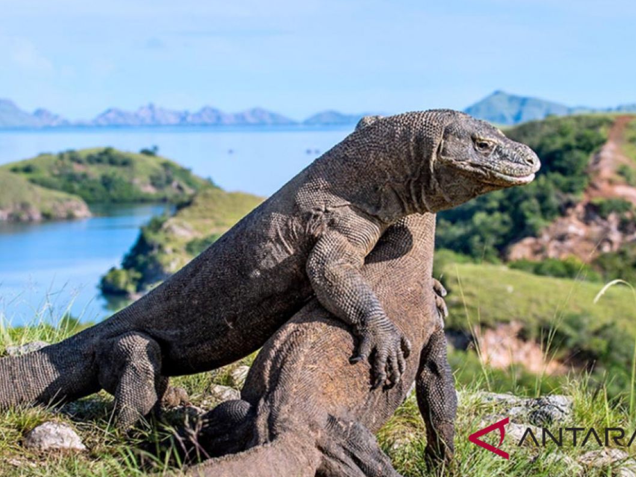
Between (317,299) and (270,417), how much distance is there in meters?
1.06

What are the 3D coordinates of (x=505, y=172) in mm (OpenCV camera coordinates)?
(1200, -423, 5803)

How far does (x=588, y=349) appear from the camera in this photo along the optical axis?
207 ft

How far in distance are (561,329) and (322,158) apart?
60.3 metres

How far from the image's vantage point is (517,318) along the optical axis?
67.2 metres

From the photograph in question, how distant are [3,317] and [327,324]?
15.7 feet

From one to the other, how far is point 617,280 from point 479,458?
93.6 inches

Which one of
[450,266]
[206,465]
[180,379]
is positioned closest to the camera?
[206,465]

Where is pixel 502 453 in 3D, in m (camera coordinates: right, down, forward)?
(1.22, 1.43, 6.00)

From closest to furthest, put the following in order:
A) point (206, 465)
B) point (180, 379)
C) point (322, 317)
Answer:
point (206, 465)
point (322, 317)
point (180, 379)

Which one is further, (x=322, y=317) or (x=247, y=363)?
(x=247, y=363)

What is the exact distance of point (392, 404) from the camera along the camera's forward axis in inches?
225

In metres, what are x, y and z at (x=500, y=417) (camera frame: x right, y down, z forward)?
(1.53, 1.51, 7.60)

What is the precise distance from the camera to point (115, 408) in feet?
21.3

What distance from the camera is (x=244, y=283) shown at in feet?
20.4

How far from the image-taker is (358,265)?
19.5 feet

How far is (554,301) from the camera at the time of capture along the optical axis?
6842 cm

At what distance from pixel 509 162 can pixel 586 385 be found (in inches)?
133

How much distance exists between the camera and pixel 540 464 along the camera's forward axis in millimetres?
5978

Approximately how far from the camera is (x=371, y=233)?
20.0ft

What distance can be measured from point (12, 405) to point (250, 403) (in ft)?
7.71

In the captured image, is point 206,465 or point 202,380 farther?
point 202,380

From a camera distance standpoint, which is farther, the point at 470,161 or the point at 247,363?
the point at 247,363
